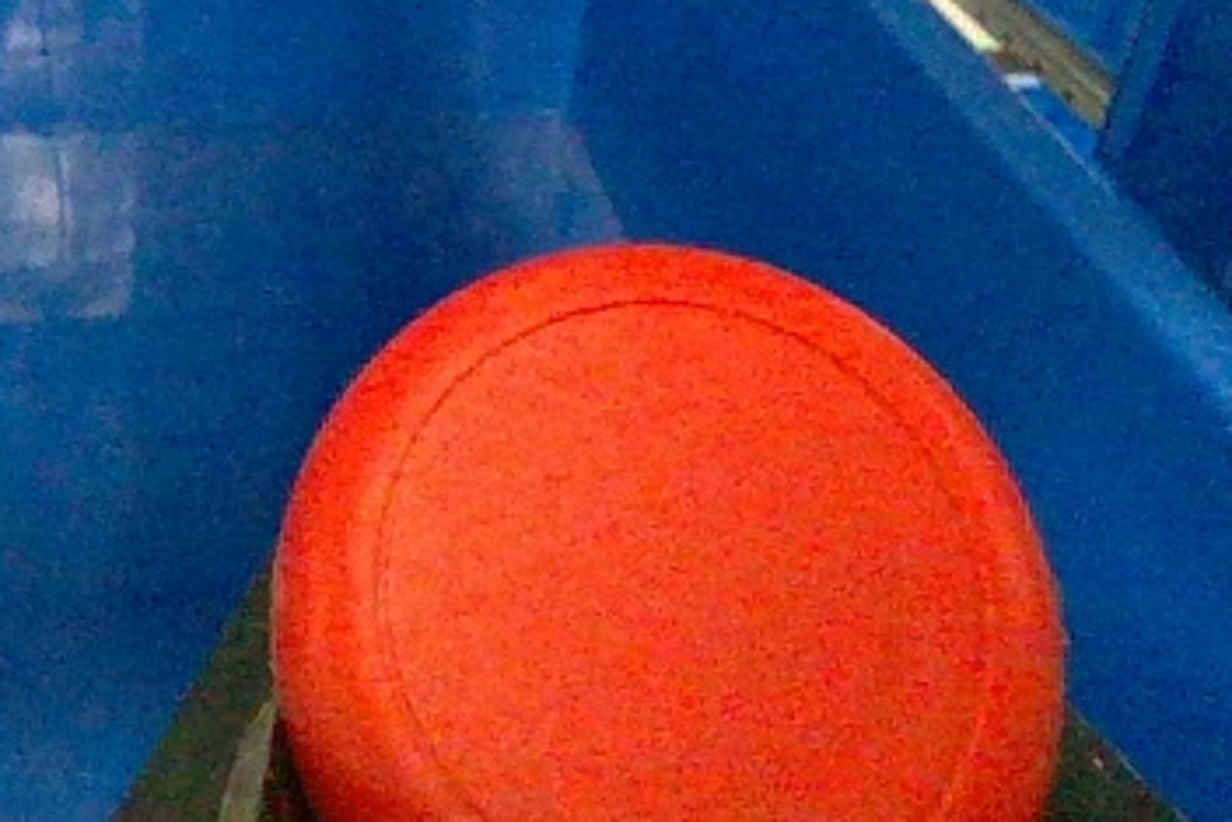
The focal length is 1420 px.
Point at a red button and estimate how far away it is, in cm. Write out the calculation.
Pixel: (670, 617)
Opposite edges: (271, 631), (1062, 631)
Span in the image = 1062 - 271 = 791 px
Real span: about 3.7 cm
Distance = focal length * real span / span in the image = 1420 * 3.7 / 791 = 6.6 cm
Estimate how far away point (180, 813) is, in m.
0.064
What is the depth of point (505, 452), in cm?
6.9
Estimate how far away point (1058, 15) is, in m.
0.801
